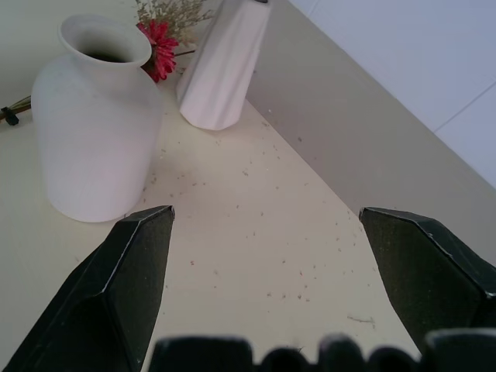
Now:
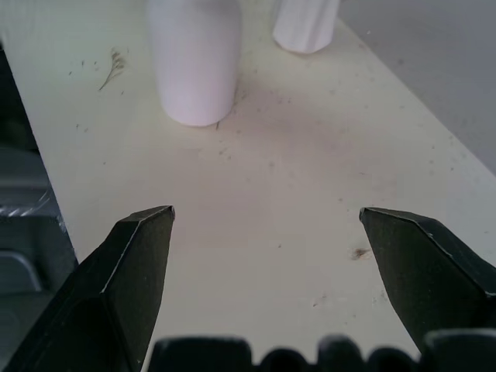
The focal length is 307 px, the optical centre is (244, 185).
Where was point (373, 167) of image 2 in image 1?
[293, 250]
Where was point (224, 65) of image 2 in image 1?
[138, 158]
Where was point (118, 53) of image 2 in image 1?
out of view
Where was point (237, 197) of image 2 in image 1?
hidden
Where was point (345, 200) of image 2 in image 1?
[272, 292]
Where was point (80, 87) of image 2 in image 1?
out of view
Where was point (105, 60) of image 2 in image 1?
out of view
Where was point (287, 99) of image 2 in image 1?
[201, 181]
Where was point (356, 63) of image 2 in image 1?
[263, 140]
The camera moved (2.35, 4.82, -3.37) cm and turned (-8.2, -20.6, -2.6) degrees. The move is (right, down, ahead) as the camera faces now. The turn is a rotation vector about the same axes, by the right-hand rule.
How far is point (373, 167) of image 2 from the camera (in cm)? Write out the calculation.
Match in image 1: (293, 250)
Lens distortion: small
Without the rotation = (293, 250) rotated by (8.2, 20.6, 2.6) degrees = (414, 215)
Parallax in y = 215 - 167 = 48 px
Pixels from centre = 215 - 185 = 30 px
Depth = (focal length * move down - pixels from centre * move ahead) / parallax = (307 * 4.82 - 30 * (-3.37)) / 48 = (1479.74 - (-101.1)) / 48 = 1580.84 / 48 = 32.9 cm
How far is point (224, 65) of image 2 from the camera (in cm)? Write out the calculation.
Match in image 1: (138, 158)
Lens distortion: small
Without the rotation = (138, 158) rotated by (8.2, 20.6, 2.6) degrees = (254, 113)
Parallax in y = 113 - 65 = 48 px
Pixels from centre = 113 - 185 = -72 px
Depth = (focal length * move down - pixels from centre * move ahead) / parallax = (307 * 4.82 - (-72) * (-3.37)) / 48 = (1479.74 - 242.64) / 48 = 1237.1 / 48 = 25.8 cm
